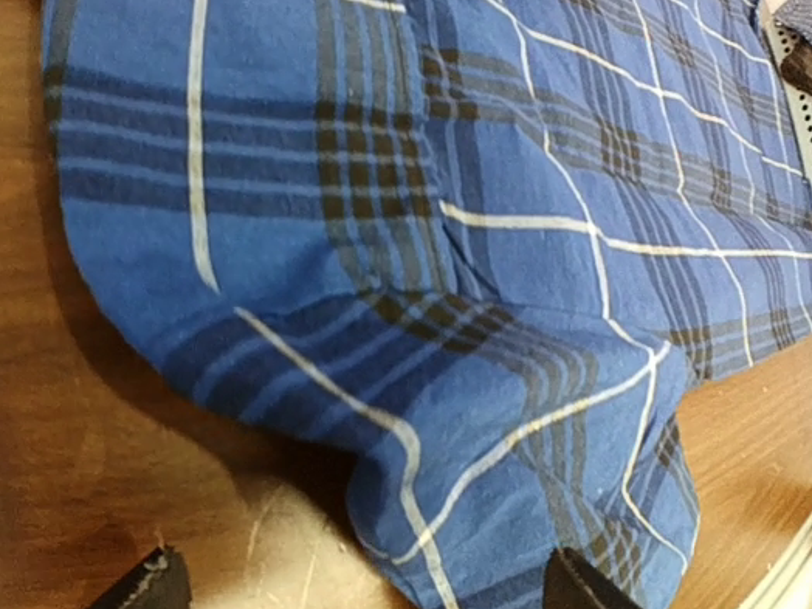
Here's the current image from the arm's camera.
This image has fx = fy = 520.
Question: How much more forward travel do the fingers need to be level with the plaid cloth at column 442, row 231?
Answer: 8.8 centimetres

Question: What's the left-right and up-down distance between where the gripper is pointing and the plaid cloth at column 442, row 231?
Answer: right 2.3 centimetres; up 4.4 centimetres

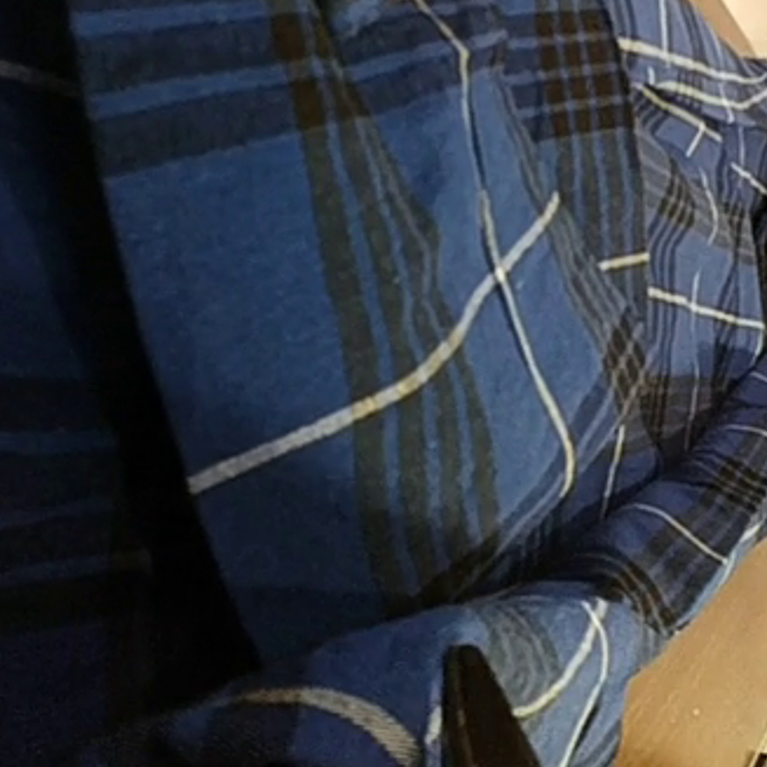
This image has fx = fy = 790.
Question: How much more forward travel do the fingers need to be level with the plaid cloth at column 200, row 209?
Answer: 3.2 centimetres

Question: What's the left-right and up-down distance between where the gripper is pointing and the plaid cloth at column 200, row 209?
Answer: left 2.7 centimetres; up 5.2 centimetres

